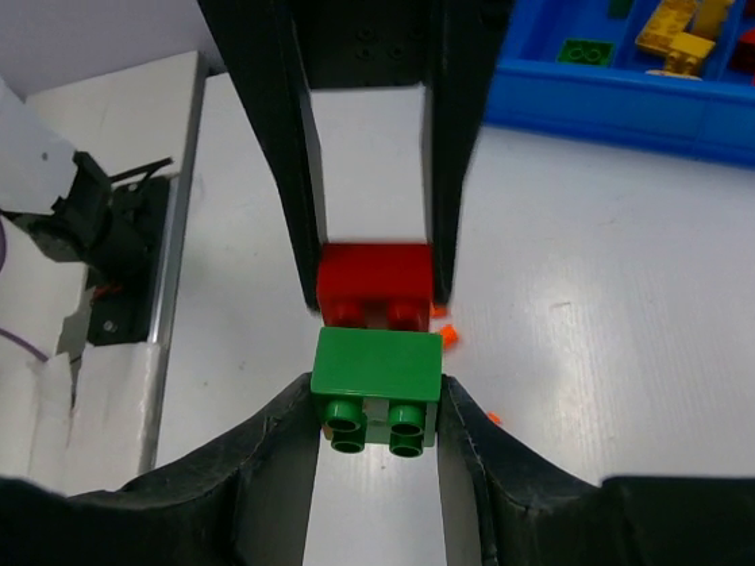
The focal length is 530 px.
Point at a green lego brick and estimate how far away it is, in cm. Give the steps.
Location: (592, 53)
Edges: (563, 49), (612, 54)
Size in the image = √((612 - 563)² + (54 - 49)²) = 49 px
Physical size ≈ 4.6 cm
Distance from the camera = focal length × physical size / size in the image = 530 × 4.6 / 49 = 49.8 cm
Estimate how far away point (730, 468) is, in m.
0.372
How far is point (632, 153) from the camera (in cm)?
47.8
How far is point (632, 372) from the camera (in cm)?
41.2
